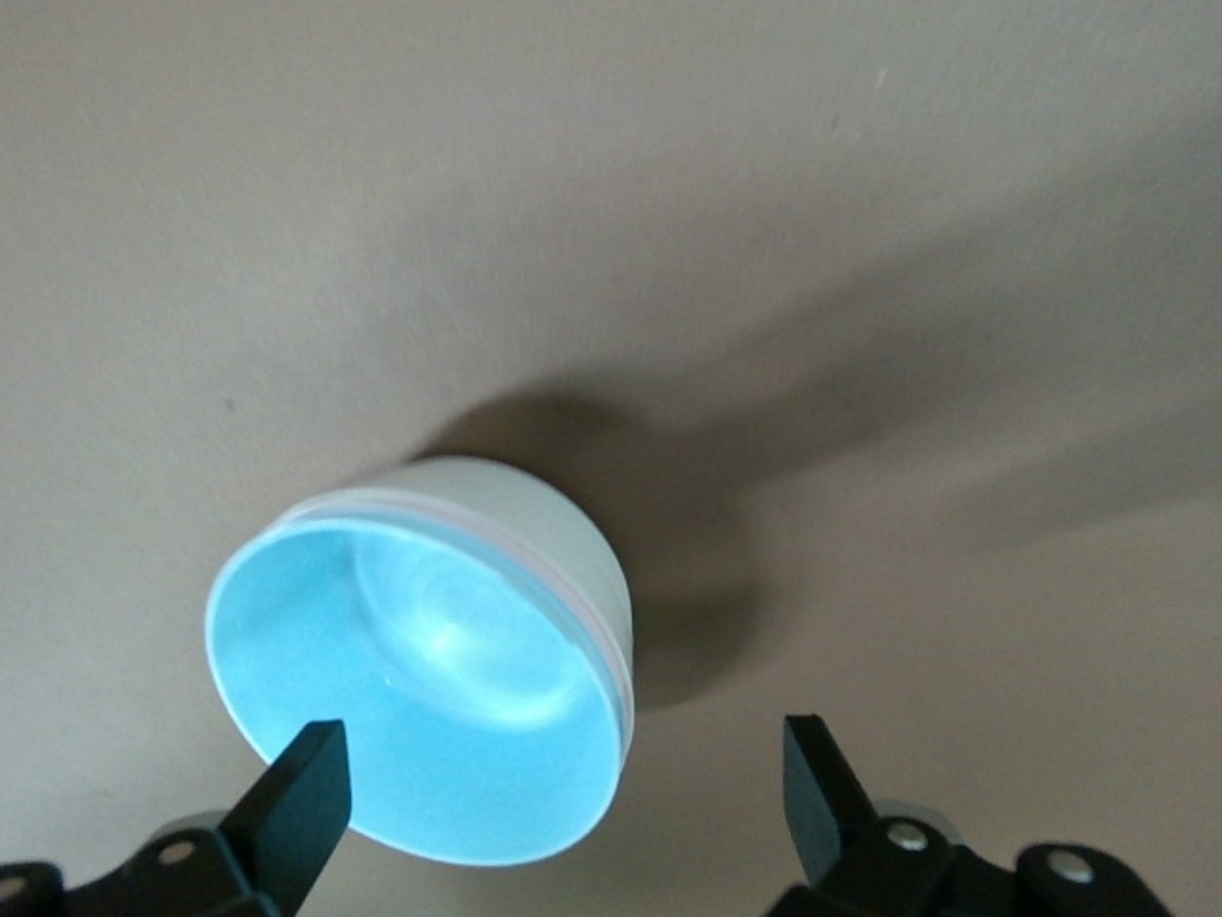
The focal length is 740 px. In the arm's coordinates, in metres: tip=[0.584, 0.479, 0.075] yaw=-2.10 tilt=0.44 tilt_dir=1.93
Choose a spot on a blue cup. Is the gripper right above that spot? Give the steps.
Blue cup: pixel (573, 583)
Spot straight below the gripper: (597, 661)
Gap right in the image ~ -0.008 m
Gap up in the image ~ 0.019 m
Image right, in the arm's axes = (cos(yaw), sin(yaw)) = (cos(-2.10), sin(-2.10)) = (-0.505, -0.863)
Image up, in the arm's axes = (-sin(yaw), cos(yaw)) = (0.863, -0.505)
Move = gap right * image right + gap up * image up = -0.008 * (-0.505, -0.863) + 0.019 * (0.863, -0.505) = (0.020, -0.003) m
New position = tip + move = (0.584, 0.479) + (0.020, -0.003) = (0.604, 0.476) m
Length of the move = sqrt(0.020**2 + (-0.003)**2) = 0.02022 m
Lined up (within 0.02 m)? 0.02022 >= 0.02, so no
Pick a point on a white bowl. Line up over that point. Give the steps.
White bowl: pixel (506, 512)
Spot straight below the gripper: (597, 661)
Gap right in the image ~ -0.026 m
Gap up in the image ~ 0.032 m
Image right, in the arm's axes = (cos(yaw), sin(yaw)) = (cos(-2.10), sin(-2.10)) = (-0.505, -0.863)
Image up, in the arm's axes = (-sin(yaw), cos(yaw)) = (0.863, -0.505)
Move = gap right * image right + gap up * image up = -0.026 * (-0.505, -0.863) + 0.032 * (0.863, -0.505) = (0.041, 0.006) m
New position = tip + move = (0.584, 0.479) + (0.041, 0.006) = (0.625, 0.485) m
Length of the move = sqrt(0.041**2 + 0.006**2) = 0.041 m
Lined up already (within 0.02 m)? 0.041 >= 0.02, so no
